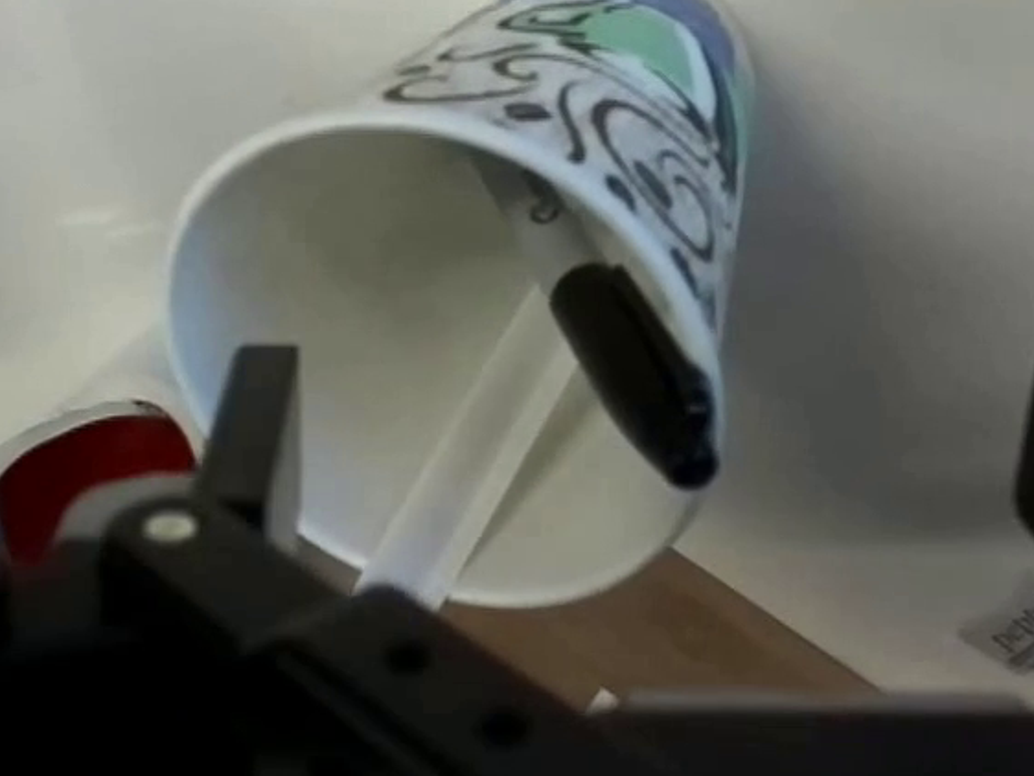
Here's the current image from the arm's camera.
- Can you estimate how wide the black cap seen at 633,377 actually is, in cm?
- About 1.3 cm, judging by the image.
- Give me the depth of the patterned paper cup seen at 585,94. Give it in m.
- Its depth is about 0.201 m.
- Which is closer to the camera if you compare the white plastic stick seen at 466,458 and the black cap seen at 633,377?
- Should be the black cap.
